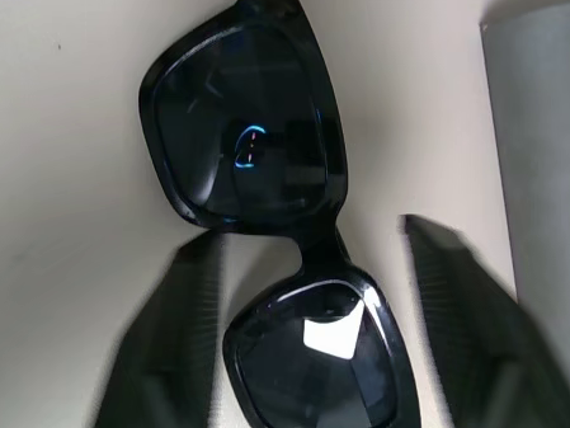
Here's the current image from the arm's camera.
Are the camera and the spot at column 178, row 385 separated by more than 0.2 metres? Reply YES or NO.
NO
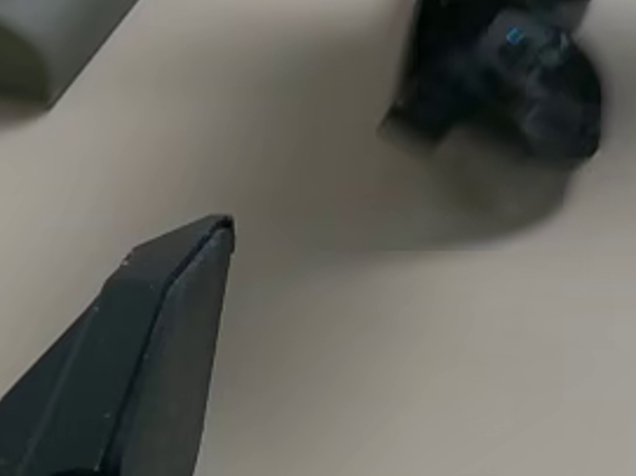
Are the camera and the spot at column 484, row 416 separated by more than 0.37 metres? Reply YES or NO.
NO
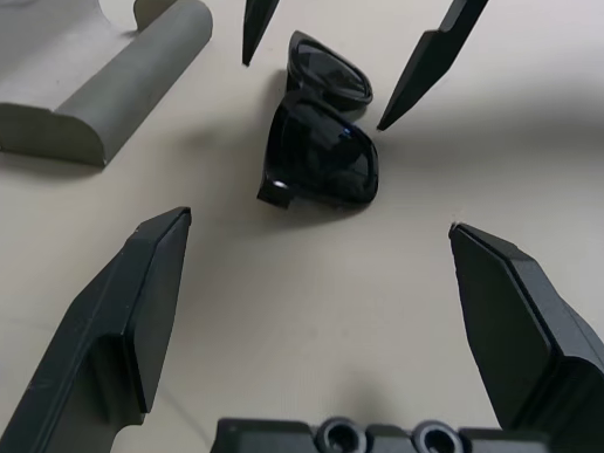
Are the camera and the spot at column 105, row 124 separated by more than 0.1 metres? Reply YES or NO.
YES
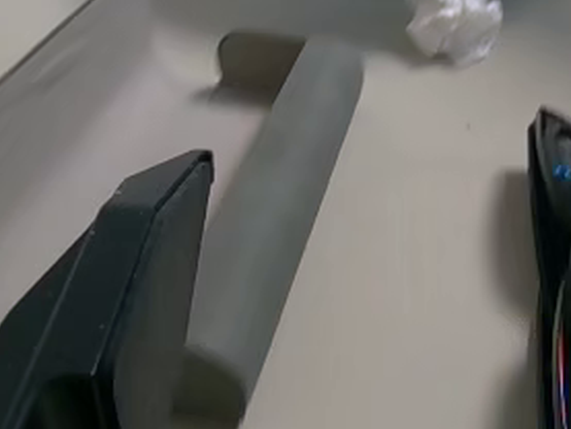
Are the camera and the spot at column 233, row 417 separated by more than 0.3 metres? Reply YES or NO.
NO
